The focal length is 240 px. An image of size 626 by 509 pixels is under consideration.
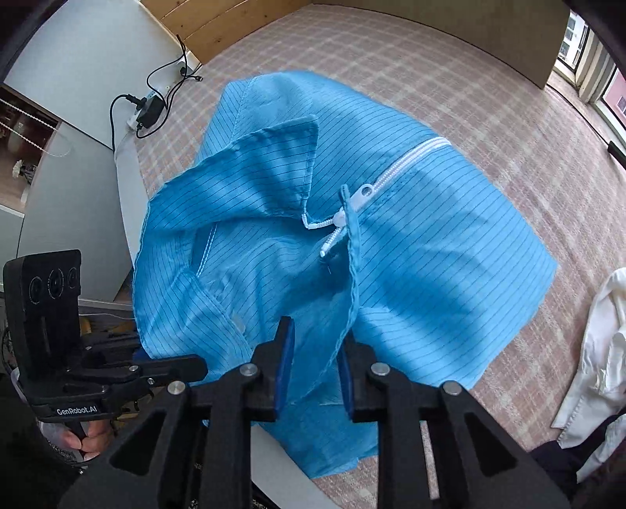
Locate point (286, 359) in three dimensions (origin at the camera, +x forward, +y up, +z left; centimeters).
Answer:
(9.0, -3.8, 1.0)

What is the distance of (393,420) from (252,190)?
0.486 feet

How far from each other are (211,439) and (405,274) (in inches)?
4.48

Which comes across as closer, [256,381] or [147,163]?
[256,381]

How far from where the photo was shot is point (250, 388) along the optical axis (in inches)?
2.75

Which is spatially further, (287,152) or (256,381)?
(287,152)

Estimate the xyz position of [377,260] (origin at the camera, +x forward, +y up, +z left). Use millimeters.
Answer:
(128, 1, -35)

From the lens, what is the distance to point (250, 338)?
16.0 cm

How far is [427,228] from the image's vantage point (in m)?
0.12

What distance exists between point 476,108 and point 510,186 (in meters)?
0.10

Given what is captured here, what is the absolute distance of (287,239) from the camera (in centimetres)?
16.7

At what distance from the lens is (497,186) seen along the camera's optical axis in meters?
0.15

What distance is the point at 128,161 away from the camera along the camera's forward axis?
0.32 m

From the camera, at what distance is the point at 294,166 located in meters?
0.14

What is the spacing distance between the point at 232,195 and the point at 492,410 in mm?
245

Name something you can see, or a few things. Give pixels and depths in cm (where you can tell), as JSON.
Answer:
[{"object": "white zipper", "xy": [391, 172]}, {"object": "pink checked cover", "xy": [470, 78]}, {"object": "white shirt", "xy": [603, 352]}, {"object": "jacket", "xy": [430, 255], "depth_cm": 11.5}]

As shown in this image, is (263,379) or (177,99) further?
(177,99)

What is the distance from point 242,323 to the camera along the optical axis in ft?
0.53
